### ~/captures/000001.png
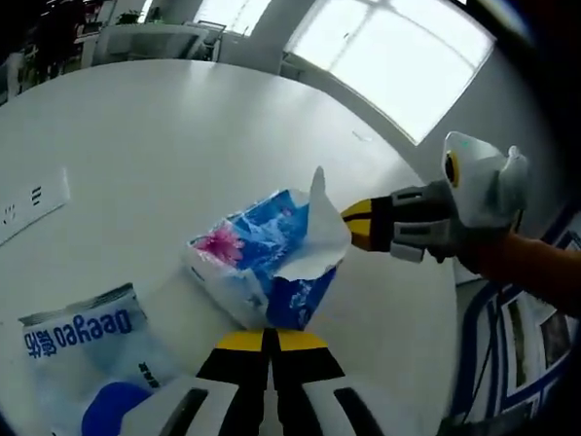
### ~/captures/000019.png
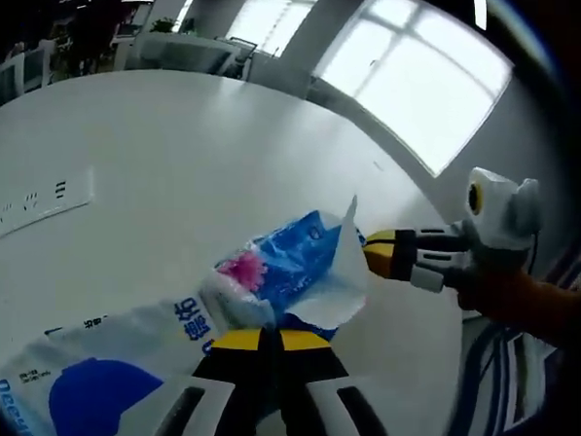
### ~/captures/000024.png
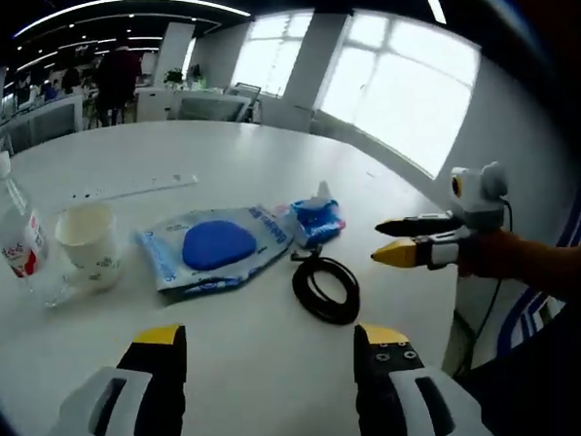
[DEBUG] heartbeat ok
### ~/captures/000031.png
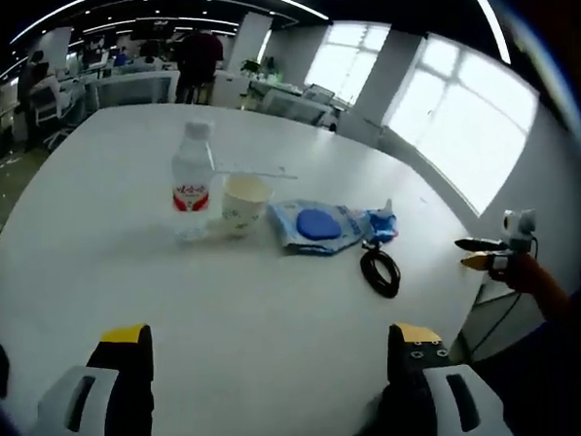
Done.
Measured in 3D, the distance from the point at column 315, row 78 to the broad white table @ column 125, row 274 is 468.5 centimeters.
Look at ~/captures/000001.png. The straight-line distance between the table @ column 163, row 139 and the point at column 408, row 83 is 214.1 centimeters.
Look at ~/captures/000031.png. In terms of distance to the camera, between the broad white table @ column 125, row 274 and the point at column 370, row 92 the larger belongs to the point at column 370, row 92.
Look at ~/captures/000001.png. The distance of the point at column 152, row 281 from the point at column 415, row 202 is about 24.1 centimeters.
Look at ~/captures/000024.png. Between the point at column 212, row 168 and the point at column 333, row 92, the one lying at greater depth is the point at column 333, row 92.
